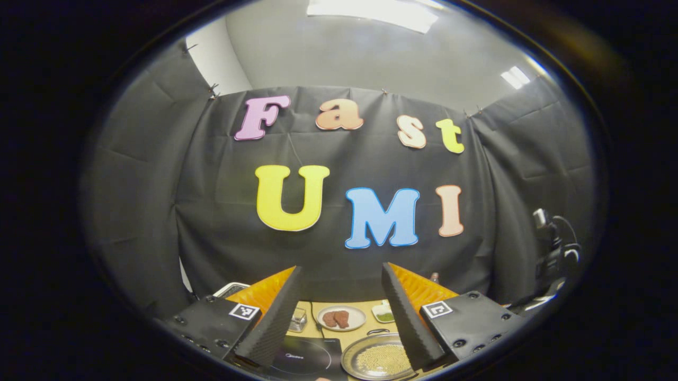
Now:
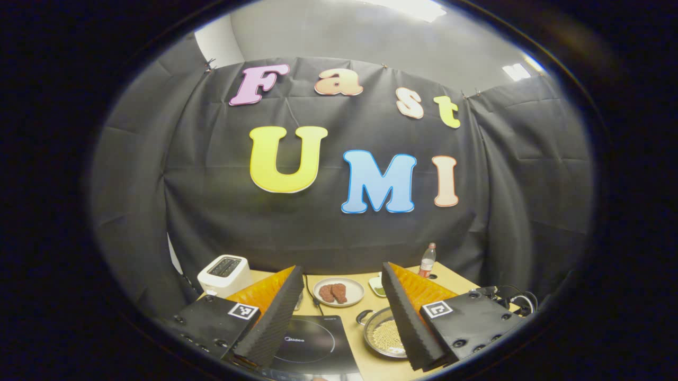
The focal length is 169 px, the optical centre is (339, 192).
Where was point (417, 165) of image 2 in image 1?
[420, 199]
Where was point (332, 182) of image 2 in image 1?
[335, 219]
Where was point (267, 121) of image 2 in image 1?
[272, 158]
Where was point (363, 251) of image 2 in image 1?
[367, 282]
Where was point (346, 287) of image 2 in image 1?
[348, 314]
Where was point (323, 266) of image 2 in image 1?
[328, 296]
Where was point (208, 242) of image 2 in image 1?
[219, 269]
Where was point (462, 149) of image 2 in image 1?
[467, 175]
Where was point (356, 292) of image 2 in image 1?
[358, 319]
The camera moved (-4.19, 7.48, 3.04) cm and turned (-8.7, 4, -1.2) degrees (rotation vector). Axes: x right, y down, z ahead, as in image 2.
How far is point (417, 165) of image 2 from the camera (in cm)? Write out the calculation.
Same point in image 1: (420, 199)
Lens distortion: small
With the camera's turn undone = (420, 199) rotated by (8.7, -4, 1.2) degrees = (406, 175)
Shift in x = 406 - 417 = -11 px
Pixels from centre = 406 - 339 = 67 px
Depth = (focal length * move right - pixels from centre * move ahead) / shift = (169 * (-4.19) - 67 * 3.04) / (-11) = (-708.11 - 203.68) / (-11) = -911.79 / (-11) = 82.9 cm
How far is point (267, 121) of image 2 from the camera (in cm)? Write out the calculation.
Same point in image 1: (272, 158)
Lens distortion: too large to triangulate
Depth: about 70.3 cm
